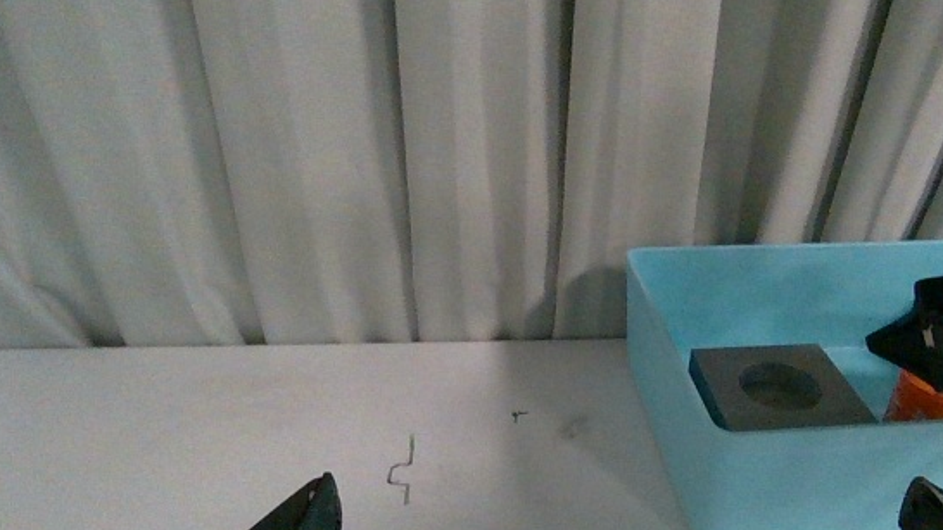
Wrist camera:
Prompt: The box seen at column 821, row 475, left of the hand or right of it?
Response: The box seen at column 821, row 475? right.

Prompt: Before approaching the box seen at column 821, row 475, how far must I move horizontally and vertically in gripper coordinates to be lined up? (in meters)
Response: It's 0.142 m right and 0.182 m down in the gripper's frame.

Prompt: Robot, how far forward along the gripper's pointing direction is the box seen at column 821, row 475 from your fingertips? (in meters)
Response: The box seen at column 821, row 475: 0.209 m.

